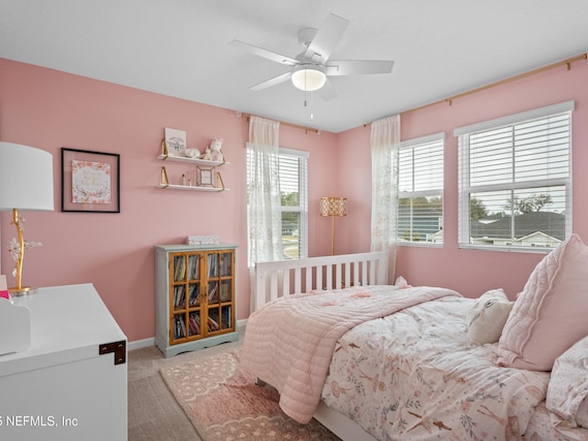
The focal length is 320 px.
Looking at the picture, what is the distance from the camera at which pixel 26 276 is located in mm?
2641

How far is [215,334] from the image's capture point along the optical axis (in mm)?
3236

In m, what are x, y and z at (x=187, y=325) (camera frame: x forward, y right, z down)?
(3.07, -1.01, 1.00)

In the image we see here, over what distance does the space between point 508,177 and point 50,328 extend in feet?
11.2

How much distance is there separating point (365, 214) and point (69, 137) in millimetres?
3268

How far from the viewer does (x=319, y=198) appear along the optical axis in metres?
4.47

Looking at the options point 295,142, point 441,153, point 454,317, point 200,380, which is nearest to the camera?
point 454,317

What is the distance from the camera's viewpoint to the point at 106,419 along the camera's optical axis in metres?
1.02

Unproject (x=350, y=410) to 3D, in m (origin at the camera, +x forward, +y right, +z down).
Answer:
(1.57, 0.28, 0.92)

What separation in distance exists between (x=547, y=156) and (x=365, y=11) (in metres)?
1.97

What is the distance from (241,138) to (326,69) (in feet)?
5.82

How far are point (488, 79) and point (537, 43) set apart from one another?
0.57 metres

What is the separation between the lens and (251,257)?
379 centimetres

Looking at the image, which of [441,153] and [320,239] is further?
[320,239]

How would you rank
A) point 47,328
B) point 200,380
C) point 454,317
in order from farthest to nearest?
point 200,380, point 454,317, point 47,328

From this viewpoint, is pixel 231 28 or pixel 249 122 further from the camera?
pixel 249 122

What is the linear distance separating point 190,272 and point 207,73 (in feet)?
5.90

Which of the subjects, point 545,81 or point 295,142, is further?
point 295,142

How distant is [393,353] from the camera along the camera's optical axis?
1.50 metres

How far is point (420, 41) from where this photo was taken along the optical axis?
7.43ft

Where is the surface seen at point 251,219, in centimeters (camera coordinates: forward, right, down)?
(377, -49, -1)

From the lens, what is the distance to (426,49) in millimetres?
2361

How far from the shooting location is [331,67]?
2.16 meters
